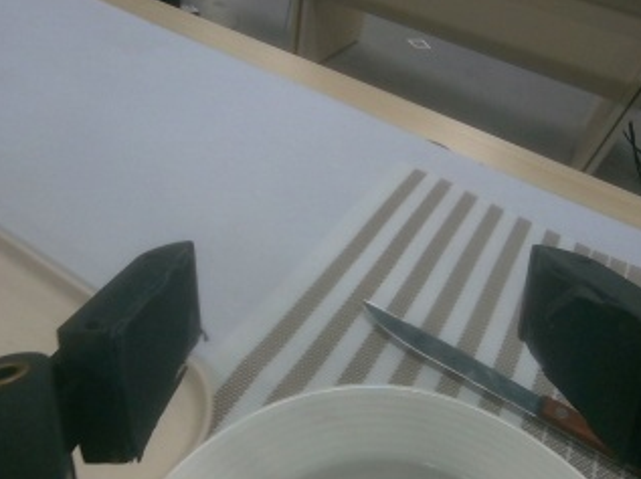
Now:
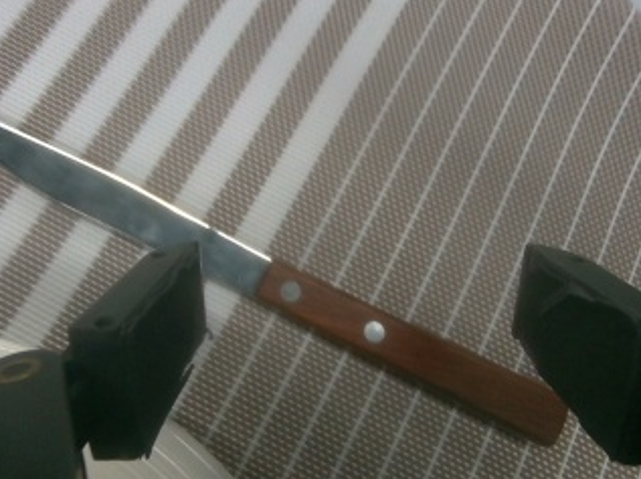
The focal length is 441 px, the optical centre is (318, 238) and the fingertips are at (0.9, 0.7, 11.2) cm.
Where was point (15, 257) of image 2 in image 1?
[392, 380]
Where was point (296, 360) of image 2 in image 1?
[568, 455]
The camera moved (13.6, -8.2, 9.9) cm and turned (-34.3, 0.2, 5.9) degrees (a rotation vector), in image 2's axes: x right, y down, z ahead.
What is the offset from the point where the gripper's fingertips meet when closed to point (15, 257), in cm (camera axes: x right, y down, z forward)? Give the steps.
Match in image 1: (392, 380)
Lens distortion: small
With the camera's turn undone = (392, 380) rotated by (34.3, -0.2, -5.9) degrees = (390, 100)
Shift in x = 390 − 15 = 375 px
Pixels from centre = 390 − 318 = 72 px
Depth = (focal length × move right − pixels from centre × move ahead) / shift = (441 × 13.6 − 72 × 9.9) / 375 = (5997.6 − 712.8) / 375 = 5284.8 / 375 = 14.1 cm
Right of the camera = (x − centre x) × depth / focal length = (15 − 318) × 14.1 / 441 = -9.7 cm
Down from the camera = (y − centre y) × depth / focal length = (257 − 238) × 14.1 / 441 = 0.6 cm
From the fingertips = (right, down, depth) − fingertips = (-9.7, 0.6, 14.1) − (0.9, 0.7, 11.2) = (-10.6, -0.1, 2.9) cm
Between the fingers? no
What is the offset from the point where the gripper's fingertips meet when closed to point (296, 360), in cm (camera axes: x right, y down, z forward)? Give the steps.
Match in image 1: (568, 455)
Lens distortion: small
With the camera's turn undone = (568, 455) rotated by (34.3, -0.2, -5.9) degrees = (552, 151)
Shift in x = 552 − 296 = 256 px
Pixels from centre = 552 − 318 = 234 px
Depth = (focal length × move right − pixels from centre × move ahead) / shift = (441 × 13.6 − 234 × 9.9) / 256 = (5997.6 − 2316.6) / 256 = 3681 / 256 = 14.4 cm
Right of the camera = (x − centre x) × depth / focal length = (296 − 318) × 14.4 / 441 = -0.7 cm
Down from the camera = (y − centre y) × depth / focal length = (360 − 238) × 14.4 / 441 = 4.0 cm
From the fingertips = (right, down, depth) − fingertips = (-0.7, 4.0, 14.4) − (0.9, 0.7, 11.2) = (-1.6, 3.3, 3.2) cm
Between the fingers? no
